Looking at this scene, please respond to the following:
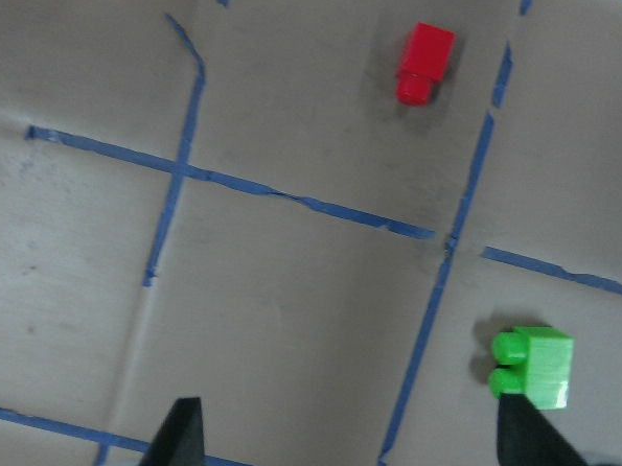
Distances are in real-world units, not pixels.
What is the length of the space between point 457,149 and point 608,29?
161 mm

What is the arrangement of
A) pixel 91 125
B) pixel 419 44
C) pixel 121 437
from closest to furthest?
pixel 419 44 → pixel 91 125 → pixel 121 437

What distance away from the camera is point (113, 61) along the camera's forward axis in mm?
383

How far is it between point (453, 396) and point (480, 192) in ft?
0.597

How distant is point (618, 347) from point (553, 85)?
0.240 metres

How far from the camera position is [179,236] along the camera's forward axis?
402 millimetres

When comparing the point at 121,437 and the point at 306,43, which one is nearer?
the point at 306,43

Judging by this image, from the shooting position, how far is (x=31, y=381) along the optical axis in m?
0.408

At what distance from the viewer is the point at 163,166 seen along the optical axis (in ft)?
1.295

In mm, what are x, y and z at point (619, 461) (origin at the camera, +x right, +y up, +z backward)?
(287, -213, -448)

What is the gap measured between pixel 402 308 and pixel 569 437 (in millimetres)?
200

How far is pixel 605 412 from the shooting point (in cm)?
44.1

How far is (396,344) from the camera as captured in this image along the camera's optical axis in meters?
0.423

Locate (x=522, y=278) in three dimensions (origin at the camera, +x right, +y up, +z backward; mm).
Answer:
(184, -40, -422)

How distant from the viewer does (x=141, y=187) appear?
0.395 metres

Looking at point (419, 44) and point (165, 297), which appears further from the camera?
point (165, 297)

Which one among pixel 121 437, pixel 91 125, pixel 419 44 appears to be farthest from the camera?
pixel 121 437

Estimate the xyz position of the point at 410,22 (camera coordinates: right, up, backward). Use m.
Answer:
(0.080, 0.171, -0.393)

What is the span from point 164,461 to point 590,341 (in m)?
0.430

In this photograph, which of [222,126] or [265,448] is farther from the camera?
[265,448]

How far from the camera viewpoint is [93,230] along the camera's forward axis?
0.397 m

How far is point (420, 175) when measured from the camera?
16.03 inches

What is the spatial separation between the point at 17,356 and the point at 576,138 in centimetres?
50.7
